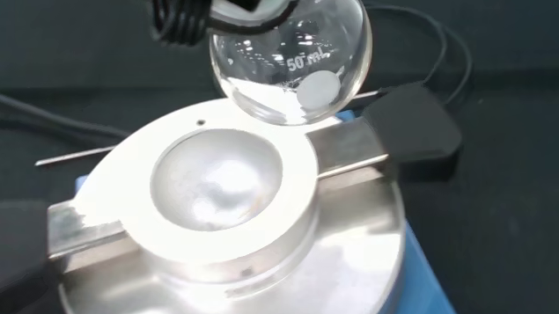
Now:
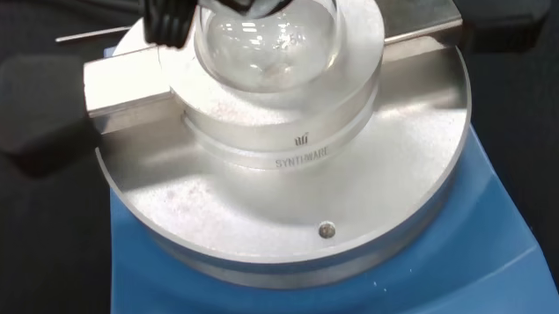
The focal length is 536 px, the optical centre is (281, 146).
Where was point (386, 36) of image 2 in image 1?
[319, 172]
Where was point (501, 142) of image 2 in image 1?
[454, 247]
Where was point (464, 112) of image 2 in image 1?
[398, 234]
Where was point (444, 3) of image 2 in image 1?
[370, 141]
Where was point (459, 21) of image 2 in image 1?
[384, 156]
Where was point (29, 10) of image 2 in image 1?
[12, 136]
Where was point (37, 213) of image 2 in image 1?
out of view
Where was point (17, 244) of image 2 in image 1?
out of view
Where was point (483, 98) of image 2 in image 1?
[436, 204]
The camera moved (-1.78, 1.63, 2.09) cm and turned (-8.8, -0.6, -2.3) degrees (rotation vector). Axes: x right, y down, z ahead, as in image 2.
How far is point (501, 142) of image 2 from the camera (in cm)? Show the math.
In image 1: (454, 247)
Lens distortion: small
Without the rotation = (454, 247) rotated by (8.8, 0.6, 2.3) degrees = (455, 171)
Disparity in x = 455 - 501 = -46 px
Pixels from centre = 455 - 281 = 174 px
Depth = (focal length * move right - pixels from centre * move ahead) / disparity = (536 * (-1.78) - 174 * 2.09) / (-46) = (-954.08 - 363.66) / (-46) = -1317.74 / (-46) = 28.6 cm
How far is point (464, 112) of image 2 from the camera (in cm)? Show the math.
In image 1: (398, 234)
Lens distortion: small
Without the rotation = (398, 234) rotated by (8.8, 0.6, 2.3) degrees = (400, 156)
Disparity in x = 400 - 464 = -64 px
Pixels from centre = 400 - 281 = 119 px
Depth = (focal length * move right - pixels from centre * move ahead) / disparity = (536 * (-1.78) - 119 * 2.09) / (-64) = (-954.08 - 248.71) / (-64) = -1202.79 / (-64) = 18.8 cm
